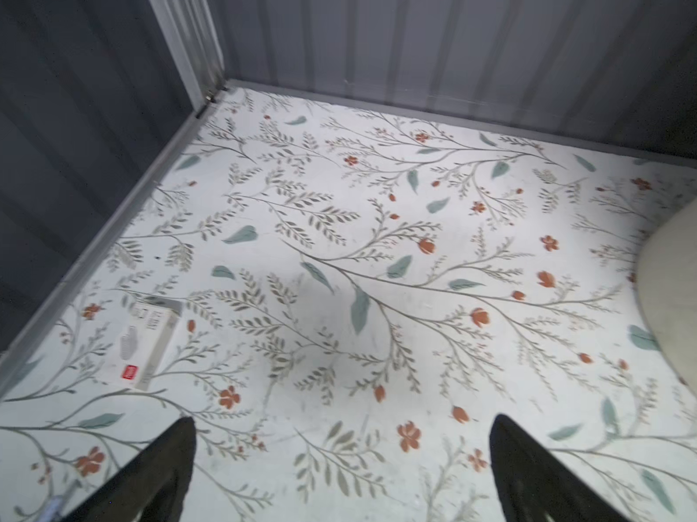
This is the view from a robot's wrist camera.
[request] is the white box thinner than 2 centimetres across
(A) No
(B) Yes
[reply] A
